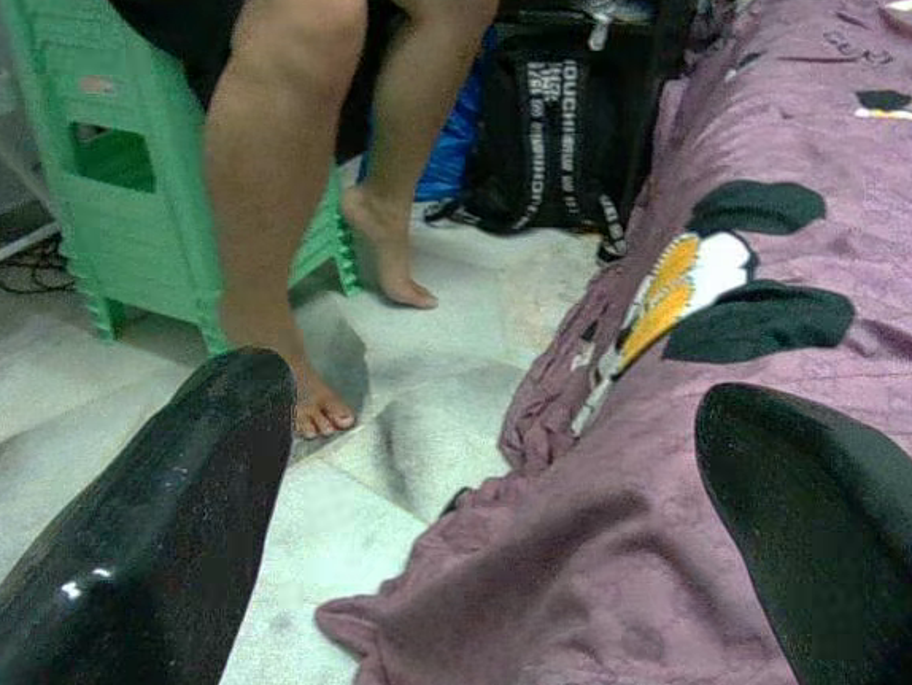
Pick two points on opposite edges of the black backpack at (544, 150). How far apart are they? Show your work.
True size ≈ 34.0 cm
Opposite edges: (527, 227), (570, 42)
Apparent size = √((570 - 527)² + (227 - 42)²) = 190 px
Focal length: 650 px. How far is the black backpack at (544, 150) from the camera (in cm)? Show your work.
Distance from the camera = focal length · true size / apparent size = 650 · 34.0 / 190 = 116.3 cm
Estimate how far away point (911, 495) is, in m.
0.07
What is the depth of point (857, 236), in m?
0.41
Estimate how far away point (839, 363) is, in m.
0.30
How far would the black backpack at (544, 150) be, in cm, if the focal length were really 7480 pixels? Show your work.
Distance from the camera = focal length · true size / apparent size = 7480 · 34.0 / 190 = 1338.5 cm
